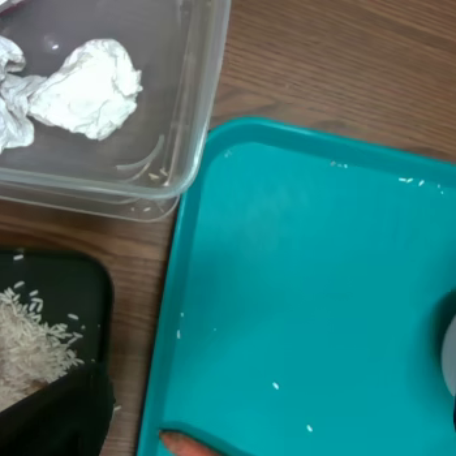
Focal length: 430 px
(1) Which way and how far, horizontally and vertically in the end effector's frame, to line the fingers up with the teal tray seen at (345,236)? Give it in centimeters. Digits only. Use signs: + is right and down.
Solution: (4.6, 7.3)
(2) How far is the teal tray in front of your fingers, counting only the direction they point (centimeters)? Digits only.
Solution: 22.5
